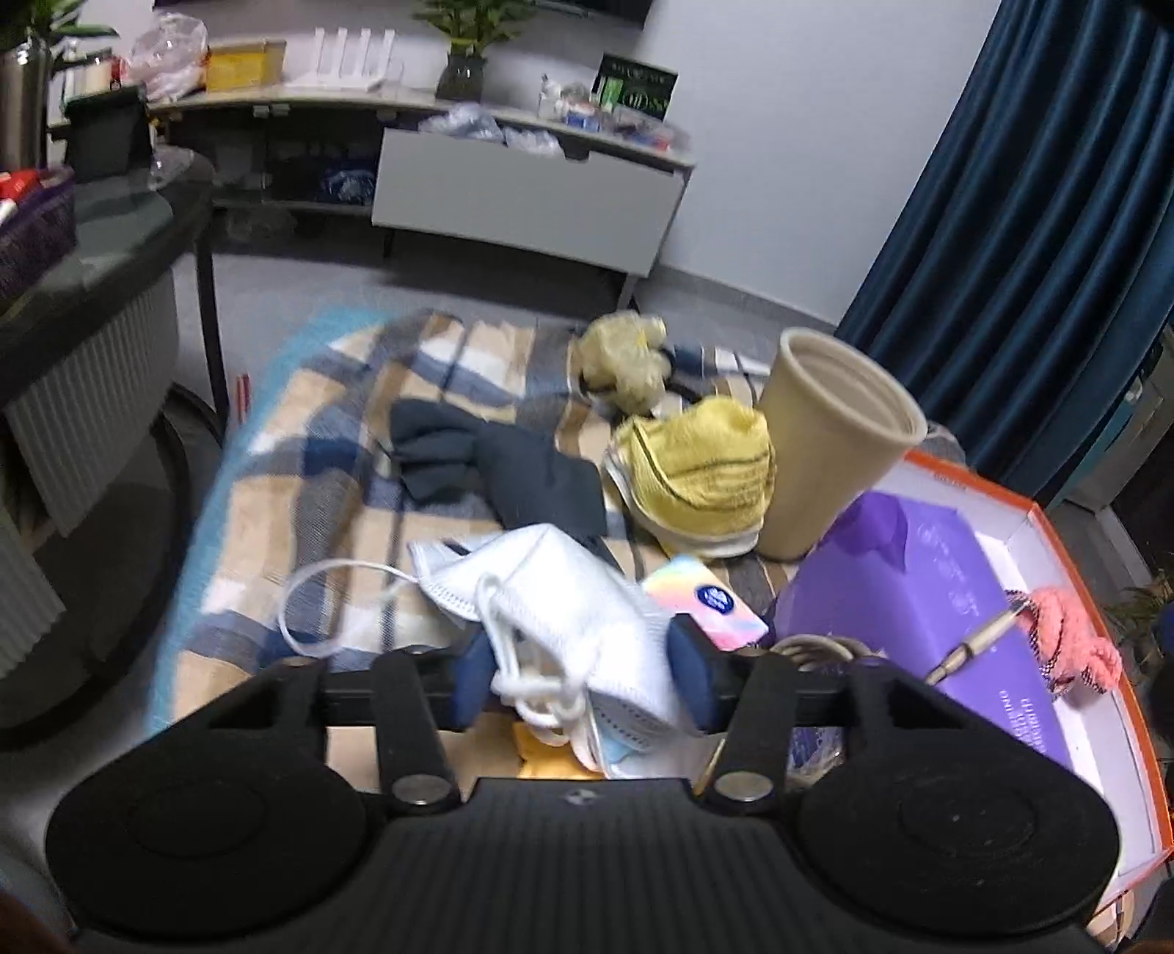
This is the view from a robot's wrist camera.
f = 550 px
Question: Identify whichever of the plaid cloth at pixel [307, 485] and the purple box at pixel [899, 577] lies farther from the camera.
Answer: The plaid cloth.

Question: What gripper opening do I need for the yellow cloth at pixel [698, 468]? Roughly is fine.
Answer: 0.07m.

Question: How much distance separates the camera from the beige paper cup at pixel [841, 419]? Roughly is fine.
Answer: 0.22m.

